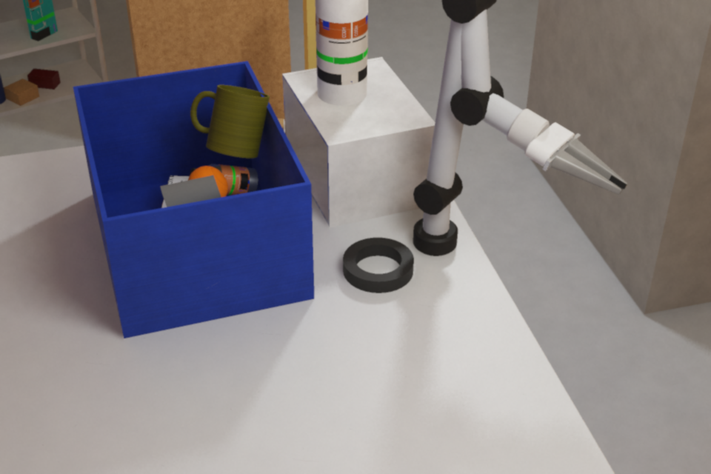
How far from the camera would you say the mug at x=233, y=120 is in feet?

approximately 5.4 feet

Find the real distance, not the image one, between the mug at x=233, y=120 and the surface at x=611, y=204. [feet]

approximately 4.8 feet

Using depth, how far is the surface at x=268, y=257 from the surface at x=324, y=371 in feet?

approximately 0.6 feet

